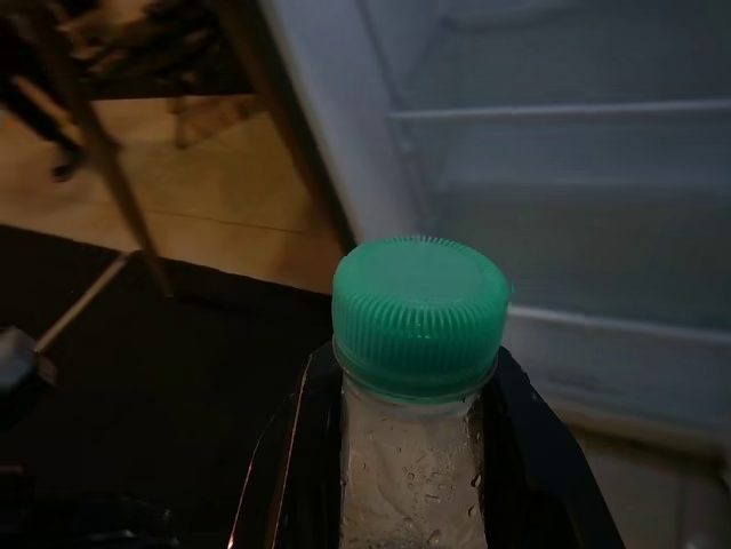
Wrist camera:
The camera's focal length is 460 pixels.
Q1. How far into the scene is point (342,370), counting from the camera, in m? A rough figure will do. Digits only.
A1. 0.08

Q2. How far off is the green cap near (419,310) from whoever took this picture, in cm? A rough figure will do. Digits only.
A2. 7

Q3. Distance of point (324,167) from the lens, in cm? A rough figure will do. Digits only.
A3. 47

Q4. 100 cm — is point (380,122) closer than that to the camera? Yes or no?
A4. Yes

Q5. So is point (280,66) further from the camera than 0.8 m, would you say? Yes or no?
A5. No

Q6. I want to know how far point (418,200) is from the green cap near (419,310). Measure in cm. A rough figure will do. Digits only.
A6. 60

